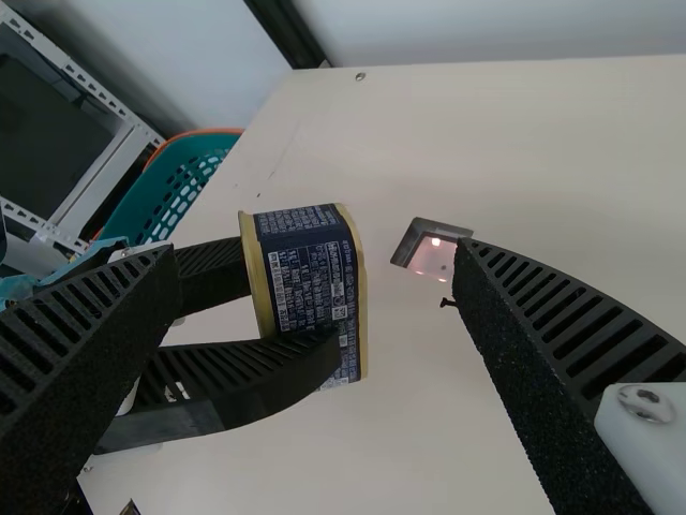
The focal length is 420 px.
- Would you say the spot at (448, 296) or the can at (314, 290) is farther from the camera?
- The spot at (448, 296) is the more distant one.
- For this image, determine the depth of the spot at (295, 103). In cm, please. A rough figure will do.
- Its depth is about 60 cm.
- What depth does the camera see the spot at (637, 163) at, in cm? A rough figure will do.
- The spot at (637, 163) sits about 31 cm away.
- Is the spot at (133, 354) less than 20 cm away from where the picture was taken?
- Yes
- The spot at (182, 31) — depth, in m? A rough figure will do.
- It's 0.82 m away.
